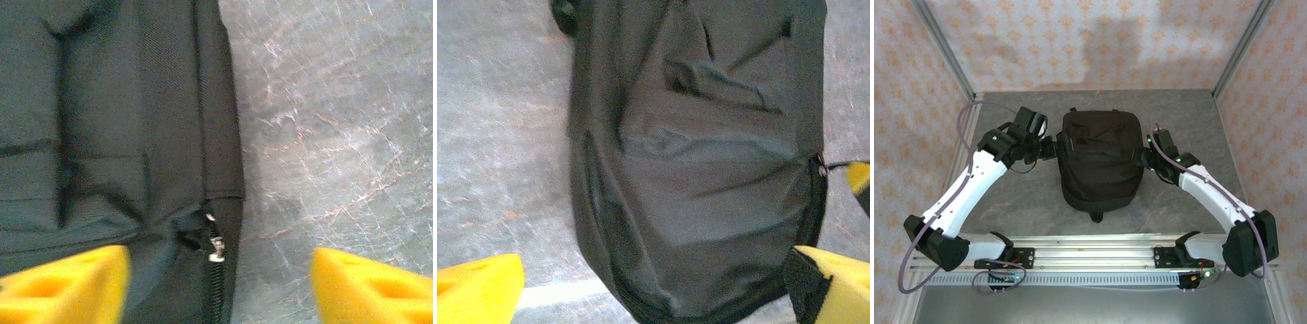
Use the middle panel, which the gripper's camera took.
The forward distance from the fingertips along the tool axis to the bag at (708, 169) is 17.6 cm.
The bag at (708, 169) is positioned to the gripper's right.
